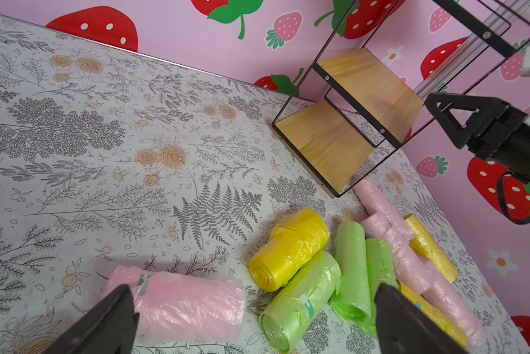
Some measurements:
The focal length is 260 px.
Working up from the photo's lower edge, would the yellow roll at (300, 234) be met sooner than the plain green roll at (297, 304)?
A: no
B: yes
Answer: A
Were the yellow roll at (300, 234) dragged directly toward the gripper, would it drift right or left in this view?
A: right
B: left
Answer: B
